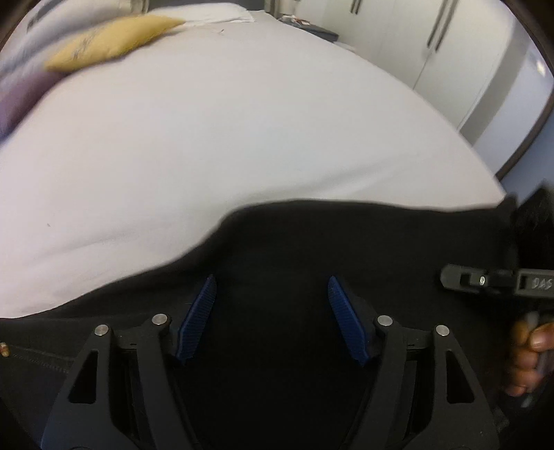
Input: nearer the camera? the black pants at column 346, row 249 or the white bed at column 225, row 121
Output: The black pants.
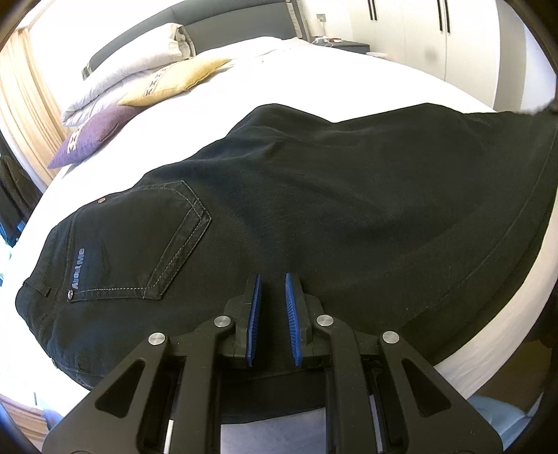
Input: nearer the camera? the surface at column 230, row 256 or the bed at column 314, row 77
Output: The surface at column 230, row 256.
